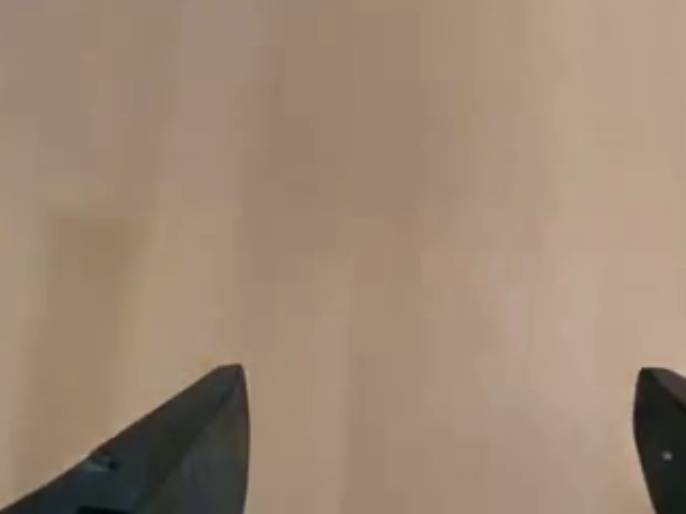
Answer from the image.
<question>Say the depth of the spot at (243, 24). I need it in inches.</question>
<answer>12.5</answer>
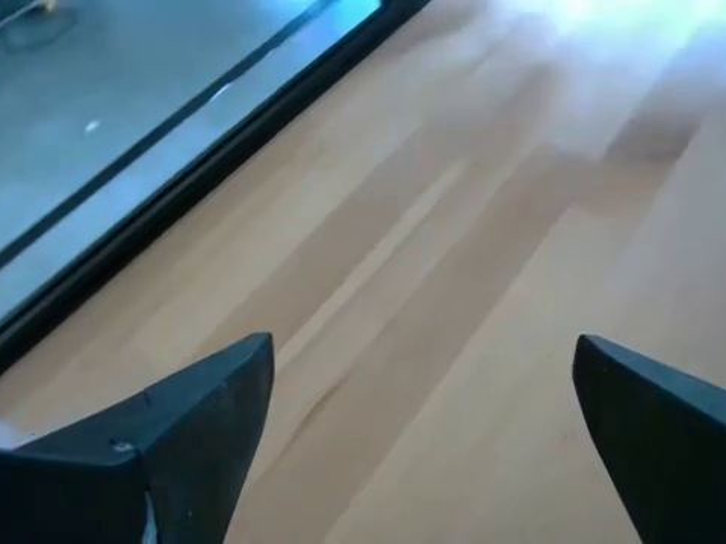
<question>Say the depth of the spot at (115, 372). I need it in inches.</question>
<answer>12.9</answer>
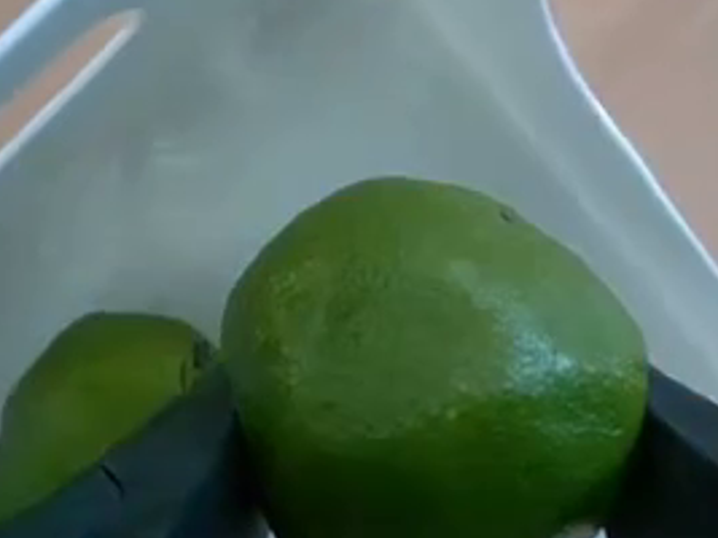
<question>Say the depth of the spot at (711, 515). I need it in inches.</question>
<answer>2.8</answer>
